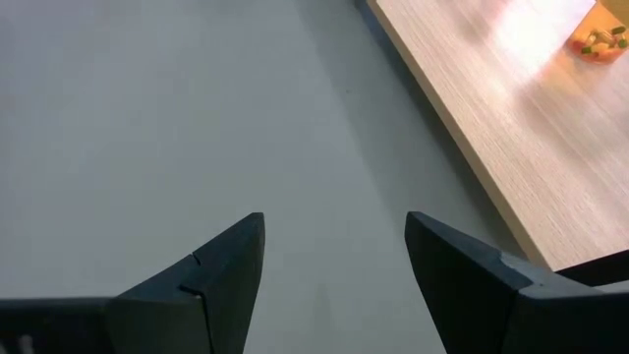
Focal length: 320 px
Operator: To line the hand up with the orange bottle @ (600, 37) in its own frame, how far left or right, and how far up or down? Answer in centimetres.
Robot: right 20.9 cm, up 7.0 cm
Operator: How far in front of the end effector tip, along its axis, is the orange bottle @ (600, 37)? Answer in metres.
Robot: 0.169 m
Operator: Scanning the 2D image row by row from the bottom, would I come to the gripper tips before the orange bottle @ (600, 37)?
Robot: yes
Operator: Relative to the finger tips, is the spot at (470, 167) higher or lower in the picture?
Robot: higher
